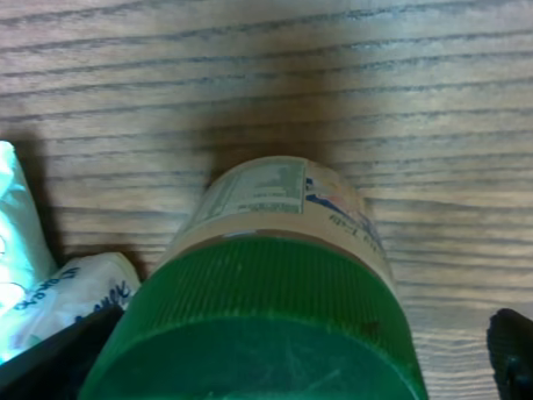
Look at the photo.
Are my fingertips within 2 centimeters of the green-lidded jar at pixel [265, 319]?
No.
